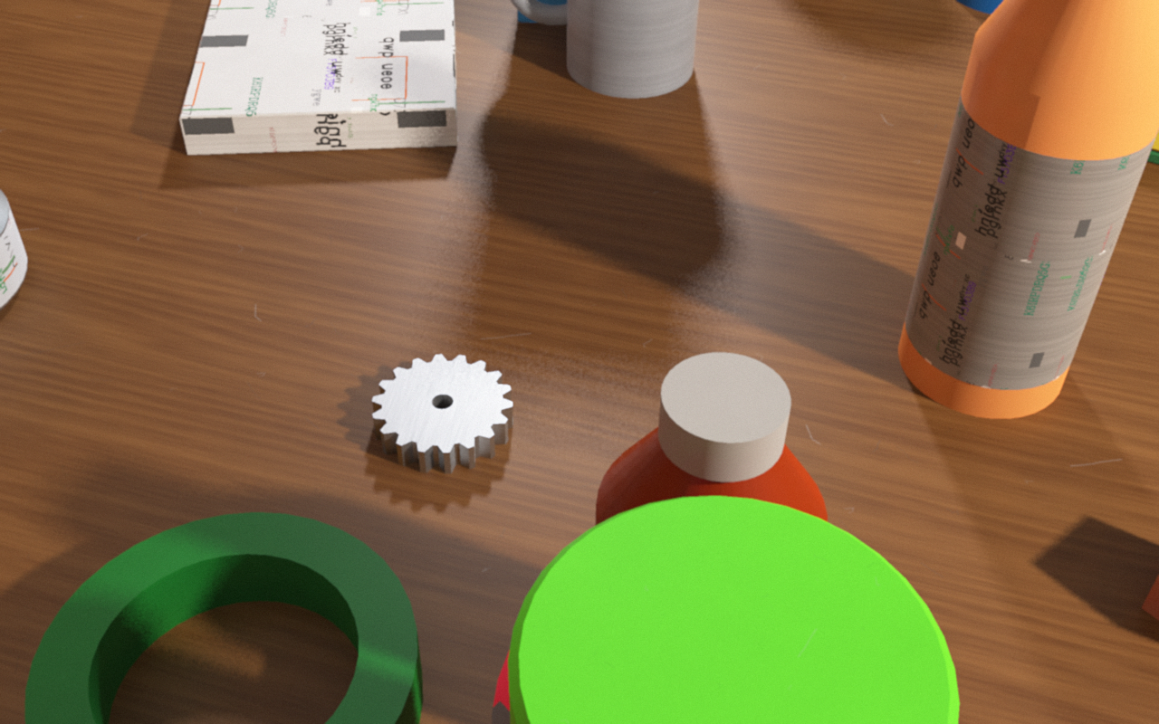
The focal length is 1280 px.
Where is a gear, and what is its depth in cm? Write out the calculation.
Location: (443, 414)
Edge pixels: (372, 414), (512, 414)
Size in pixels = 512 - 372 = 140 px
Physical size: about 5.0 cm
Distance = focal length * physical size / size in pixels = 1280 * 5.0 / 140 = 45.7 cm
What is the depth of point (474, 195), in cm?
57.7
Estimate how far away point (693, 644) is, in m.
0.230
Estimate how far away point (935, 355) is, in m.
0.472
